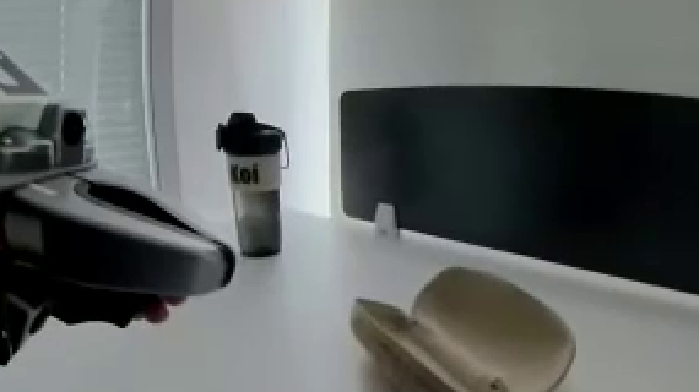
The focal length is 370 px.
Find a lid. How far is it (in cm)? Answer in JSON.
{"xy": [246, 135], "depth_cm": 49.7}
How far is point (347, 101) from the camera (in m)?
0.647
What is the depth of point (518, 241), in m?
0.523
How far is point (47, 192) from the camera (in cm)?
13.4
